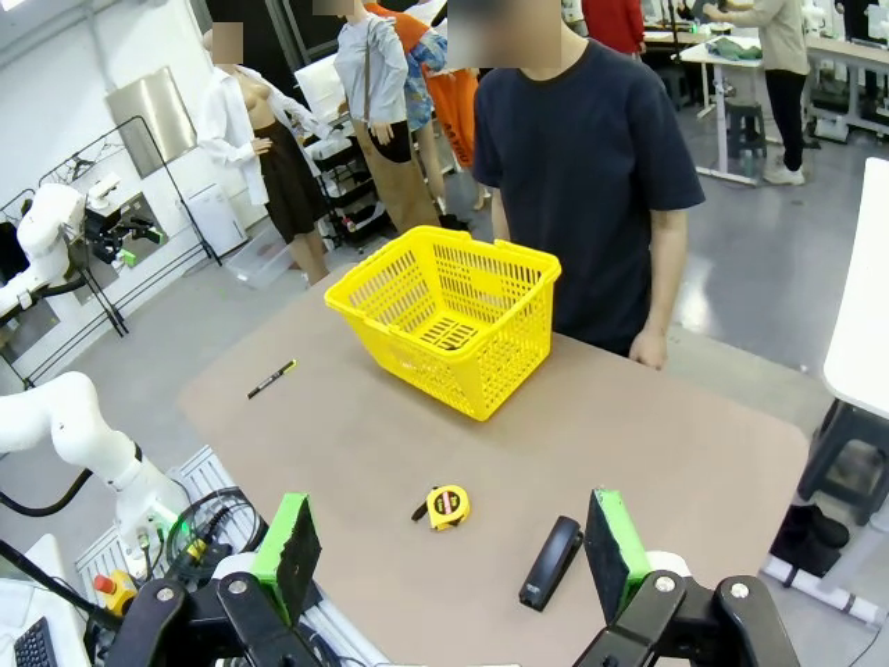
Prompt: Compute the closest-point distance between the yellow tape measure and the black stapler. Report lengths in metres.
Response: 0.13

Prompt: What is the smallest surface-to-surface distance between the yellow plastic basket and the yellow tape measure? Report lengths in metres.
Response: 0.11

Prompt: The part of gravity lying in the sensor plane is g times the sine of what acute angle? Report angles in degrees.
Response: 53

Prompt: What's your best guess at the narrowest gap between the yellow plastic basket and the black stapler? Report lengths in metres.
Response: 0.22

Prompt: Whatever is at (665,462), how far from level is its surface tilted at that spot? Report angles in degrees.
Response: 0

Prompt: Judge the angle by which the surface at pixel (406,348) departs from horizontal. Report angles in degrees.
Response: 81

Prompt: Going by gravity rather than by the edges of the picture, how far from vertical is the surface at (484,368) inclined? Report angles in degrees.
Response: 11

